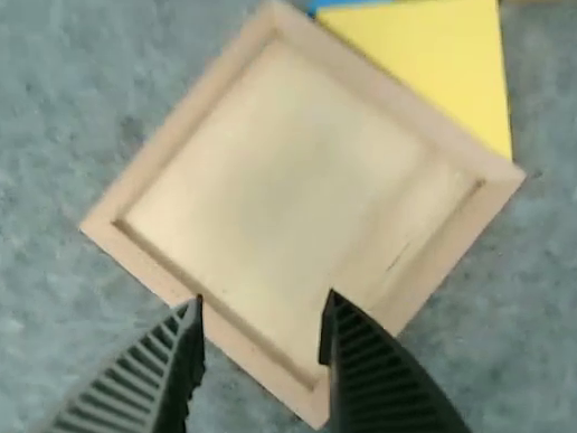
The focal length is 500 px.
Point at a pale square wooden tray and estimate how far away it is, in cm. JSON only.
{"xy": [292, 195], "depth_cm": 19.5}
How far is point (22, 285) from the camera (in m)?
0.205
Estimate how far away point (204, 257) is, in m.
0.197
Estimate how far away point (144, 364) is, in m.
0.102
